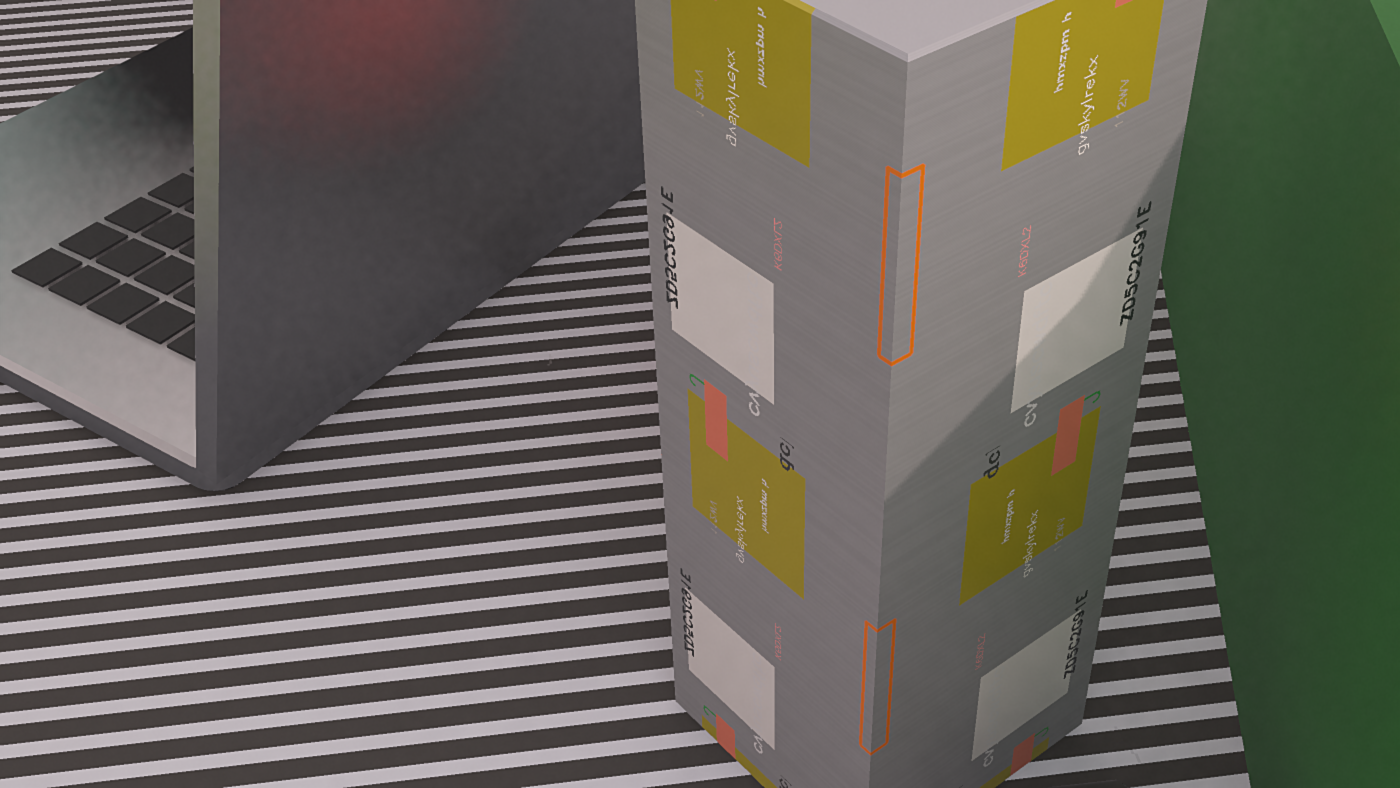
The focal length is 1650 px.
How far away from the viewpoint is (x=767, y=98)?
270 millimetres

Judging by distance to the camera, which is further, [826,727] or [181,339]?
[181,339]

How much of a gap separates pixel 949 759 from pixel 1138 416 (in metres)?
0.16

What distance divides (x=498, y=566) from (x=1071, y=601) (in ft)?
0.52

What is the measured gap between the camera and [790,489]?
12.47 inches

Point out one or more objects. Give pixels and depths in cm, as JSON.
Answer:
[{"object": "laptop", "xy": [299, 208], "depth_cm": 41.4}]

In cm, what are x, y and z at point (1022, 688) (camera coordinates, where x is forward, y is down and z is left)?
(36.5, 6.5, -7.1)

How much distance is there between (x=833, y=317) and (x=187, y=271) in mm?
320

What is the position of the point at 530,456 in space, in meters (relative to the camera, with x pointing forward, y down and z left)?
(0.480, 0.018, 0.049)

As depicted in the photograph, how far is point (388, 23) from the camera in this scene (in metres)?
0.40

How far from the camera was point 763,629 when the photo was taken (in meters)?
0.35

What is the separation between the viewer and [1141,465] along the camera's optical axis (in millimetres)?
469

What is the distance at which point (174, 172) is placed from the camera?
1.934 ft

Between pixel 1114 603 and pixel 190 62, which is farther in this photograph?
pixel 190 62

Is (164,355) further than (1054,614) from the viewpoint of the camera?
Yes

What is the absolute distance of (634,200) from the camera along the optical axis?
58.8 cm

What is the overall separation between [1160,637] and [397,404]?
232mm

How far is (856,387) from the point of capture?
0.28 metres
